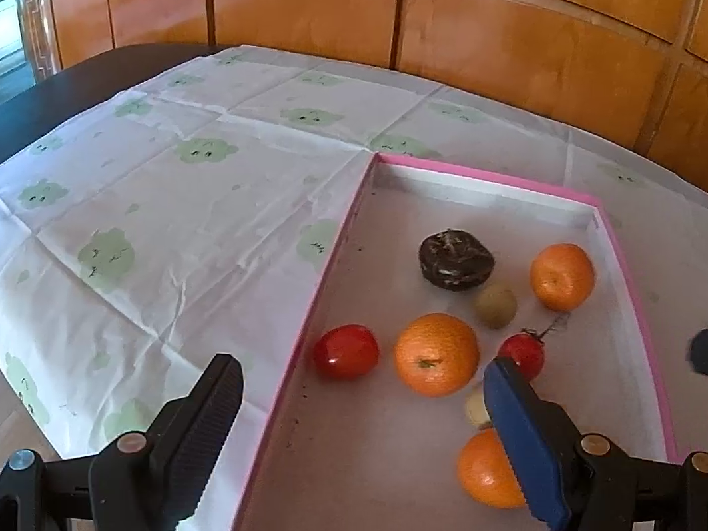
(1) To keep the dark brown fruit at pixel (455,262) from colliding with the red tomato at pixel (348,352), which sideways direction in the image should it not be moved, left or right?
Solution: left
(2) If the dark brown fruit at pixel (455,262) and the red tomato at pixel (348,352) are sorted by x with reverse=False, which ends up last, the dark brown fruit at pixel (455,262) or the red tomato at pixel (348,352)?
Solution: the dark brown fruit
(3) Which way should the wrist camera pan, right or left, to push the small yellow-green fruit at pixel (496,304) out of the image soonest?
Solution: left
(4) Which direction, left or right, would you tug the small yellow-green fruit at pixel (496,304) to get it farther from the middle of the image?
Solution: right
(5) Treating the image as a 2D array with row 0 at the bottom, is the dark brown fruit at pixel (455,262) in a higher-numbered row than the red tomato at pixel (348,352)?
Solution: yes
